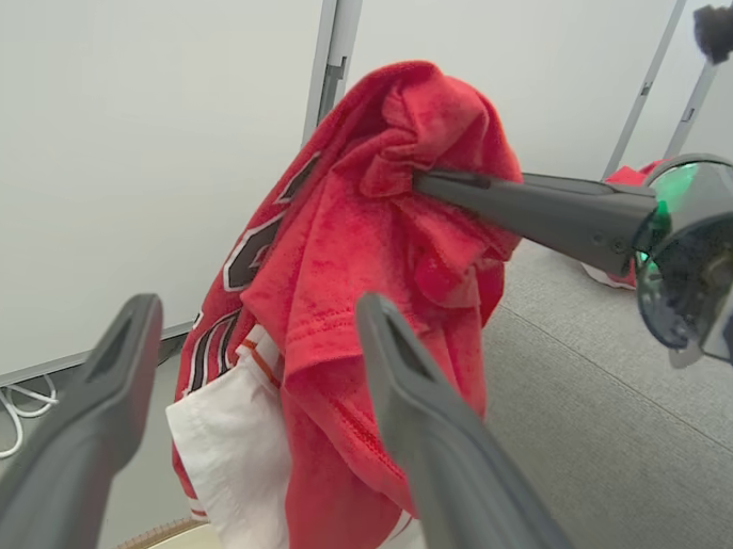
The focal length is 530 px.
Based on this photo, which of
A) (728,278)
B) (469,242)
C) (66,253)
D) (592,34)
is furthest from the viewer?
(592,34)

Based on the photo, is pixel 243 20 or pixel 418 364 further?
pixel 243 20

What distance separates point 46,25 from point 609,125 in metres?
1.386

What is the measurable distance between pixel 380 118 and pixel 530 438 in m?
0.401

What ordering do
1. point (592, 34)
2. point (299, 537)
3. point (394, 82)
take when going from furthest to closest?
point (592, 34) > point (299, 537) > point (394, 82)

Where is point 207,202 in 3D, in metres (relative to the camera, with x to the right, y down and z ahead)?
(-0.234, -0.108, 0.747)

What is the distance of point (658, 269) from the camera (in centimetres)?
16.9

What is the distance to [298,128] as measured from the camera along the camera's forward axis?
2.635 ft

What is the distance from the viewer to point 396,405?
80 millimetres

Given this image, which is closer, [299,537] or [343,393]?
[343,393]

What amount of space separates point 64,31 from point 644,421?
26.14 inches

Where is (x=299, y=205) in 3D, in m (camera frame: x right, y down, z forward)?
(-0.027, -0.028, 0.206)

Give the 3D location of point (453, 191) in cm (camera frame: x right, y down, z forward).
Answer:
(3.1, -3.1, 19.9)

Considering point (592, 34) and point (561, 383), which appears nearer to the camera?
point (561, 383)

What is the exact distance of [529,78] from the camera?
45.15 inches

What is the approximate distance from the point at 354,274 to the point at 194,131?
1.863 ft

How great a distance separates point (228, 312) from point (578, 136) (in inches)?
53.60

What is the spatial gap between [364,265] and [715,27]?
0.408ft

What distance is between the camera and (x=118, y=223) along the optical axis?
659 mm

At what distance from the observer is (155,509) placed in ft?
2.018

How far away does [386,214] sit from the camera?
8.05 inches

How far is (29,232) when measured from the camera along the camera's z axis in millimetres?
581

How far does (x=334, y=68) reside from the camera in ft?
2.644
